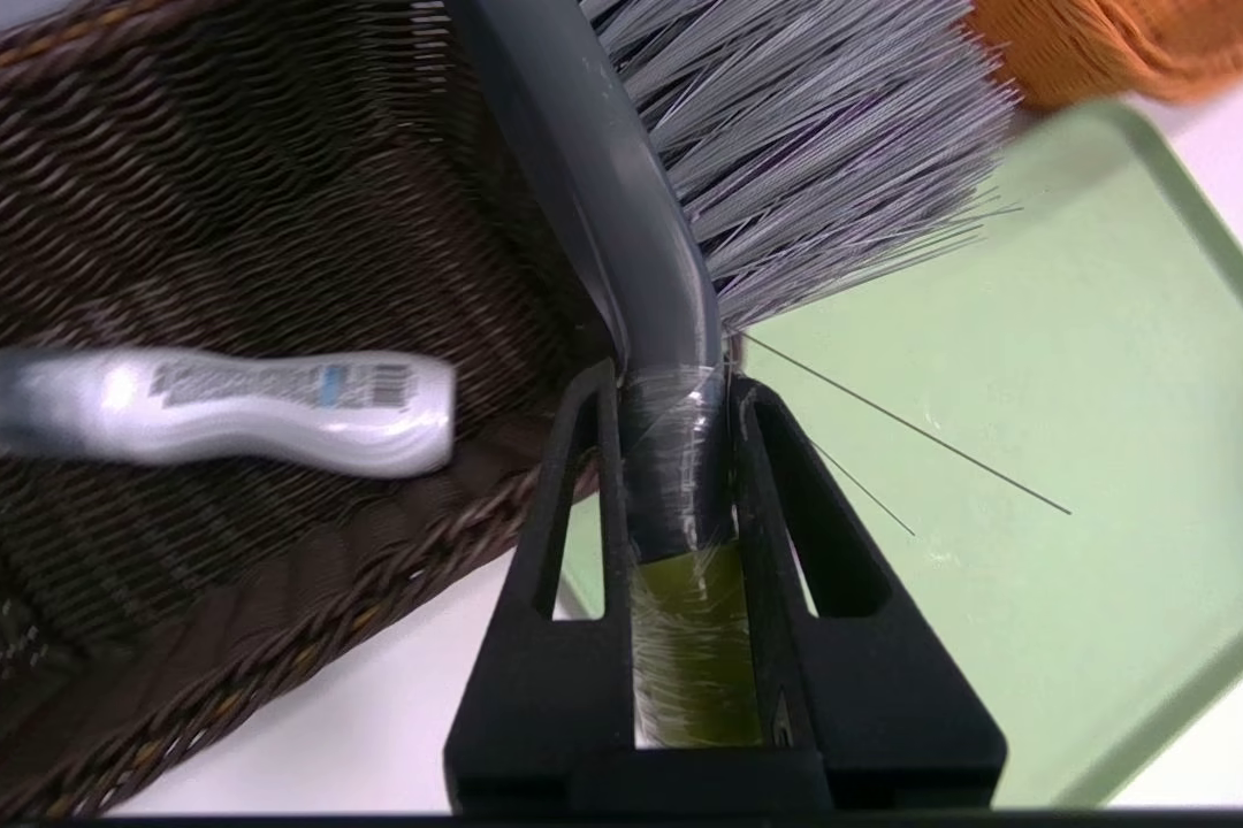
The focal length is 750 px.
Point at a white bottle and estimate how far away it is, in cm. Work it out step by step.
Pixel: (152, 406)
Edges: (214, 456), (215, 354)
Size in the image = √((215 − 214)² + (456 − 354)²) = 102 px
True size ≈ 3.6 cm
Distance = focal length × true size / size in the image = 750 × 3.6 / 102 = 26.5 cm
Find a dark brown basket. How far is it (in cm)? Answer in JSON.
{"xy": [188, 174], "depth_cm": 27.5}
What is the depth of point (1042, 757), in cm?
32.9
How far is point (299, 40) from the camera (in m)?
0.257
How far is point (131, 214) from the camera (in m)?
0.274
